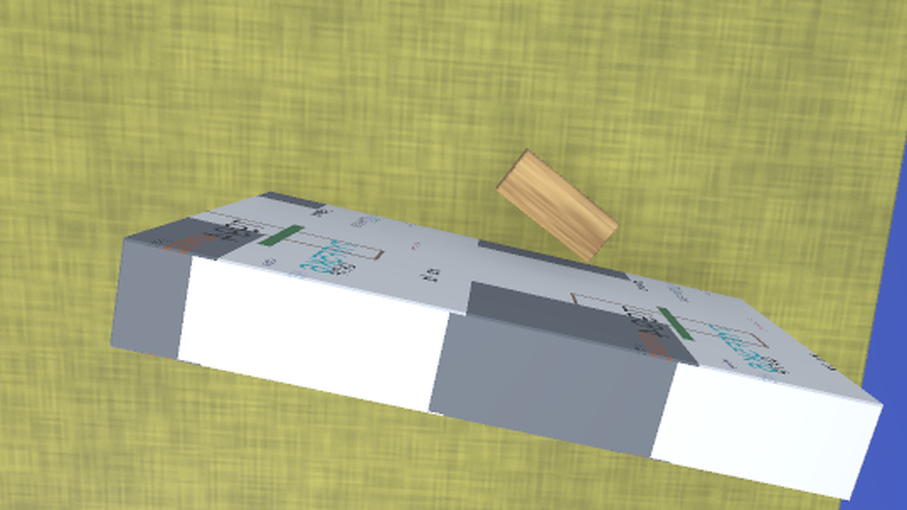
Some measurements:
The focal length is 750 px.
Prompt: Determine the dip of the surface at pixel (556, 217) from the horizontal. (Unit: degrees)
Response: 0

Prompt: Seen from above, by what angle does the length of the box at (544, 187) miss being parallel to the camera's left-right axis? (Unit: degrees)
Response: 38

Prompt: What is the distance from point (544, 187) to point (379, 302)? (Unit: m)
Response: 0.148

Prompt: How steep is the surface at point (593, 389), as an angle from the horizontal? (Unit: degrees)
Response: 0

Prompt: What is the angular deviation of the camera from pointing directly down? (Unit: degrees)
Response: 11

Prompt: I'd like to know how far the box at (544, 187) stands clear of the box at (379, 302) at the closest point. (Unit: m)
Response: 0.004

